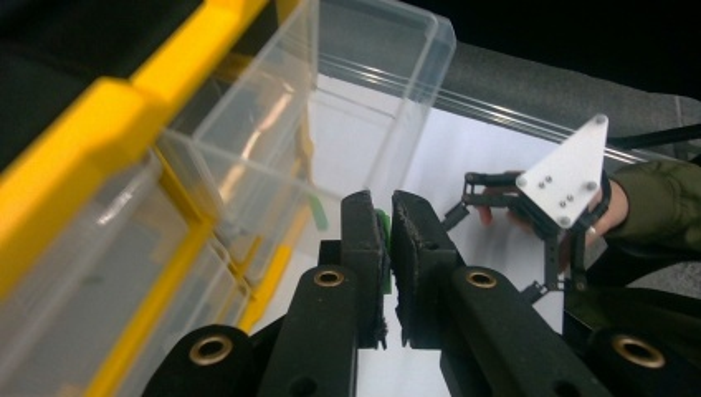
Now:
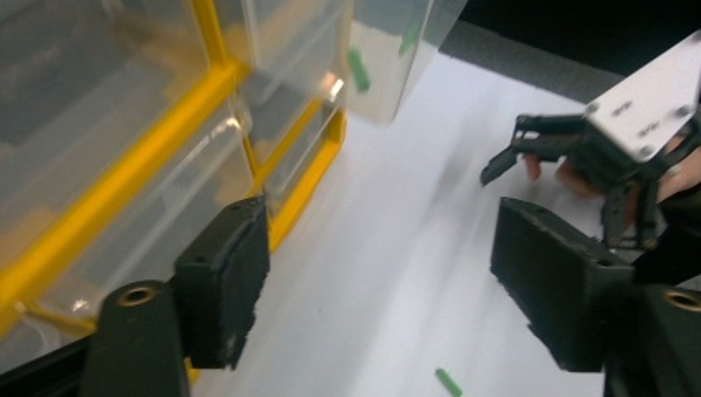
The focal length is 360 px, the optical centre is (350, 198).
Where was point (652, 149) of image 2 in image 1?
[568, 220]
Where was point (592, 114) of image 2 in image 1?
[522, 187]
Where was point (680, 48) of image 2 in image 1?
[587, 130]
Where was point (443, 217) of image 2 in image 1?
hidden
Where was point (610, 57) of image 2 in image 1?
[561, 57]
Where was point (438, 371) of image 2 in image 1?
out of view
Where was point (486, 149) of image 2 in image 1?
[445, 192]
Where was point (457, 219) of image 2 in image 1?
hidden
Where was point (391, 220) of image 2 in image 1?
hidden
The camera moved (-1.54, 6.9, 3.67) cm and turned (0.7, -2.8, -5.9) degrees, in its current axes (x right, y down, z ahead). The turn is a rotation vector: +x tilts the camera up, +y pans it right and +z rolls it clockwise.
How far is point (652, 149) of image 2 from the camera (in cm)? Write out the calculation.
Match in image 1: (568, 220)
Lens distortion: small
Without the rotation = (568, 220) rotated by (-0.7, 2.8, 5.9) degrees = (589, 249)
Shift in y = 249 - 149 = 100 px
Pixels from centre = 249 - 198 = 51 px
Depth = (focal length * move down - pixels from centre * move ahead) / shift = (360 * 6.9 - 51 * 3.67) / 100 = (2484 - 187.17) / 100 = 2296.83 / 100 = 23.0 cm
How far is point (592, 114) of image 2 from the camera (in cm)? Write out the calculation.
Match in image 1: (522, 187)
Lens distortion: small
Without the rotation = (522, 187) rotated by (-0.7, 2.8, 5.9) degrees = (544, 210)
Shift in y = 210 - 114 = 96 px
Pixels from centre = 210 - 198 = 12 px
Depth = (focal length * move down - pixels from centre * move ahead) / shift = (360 * 6.9 - 12 * 3.67) / 96 = (2484 - 44.04) / 96 = 2439.96 / 96 = 25.4 cm
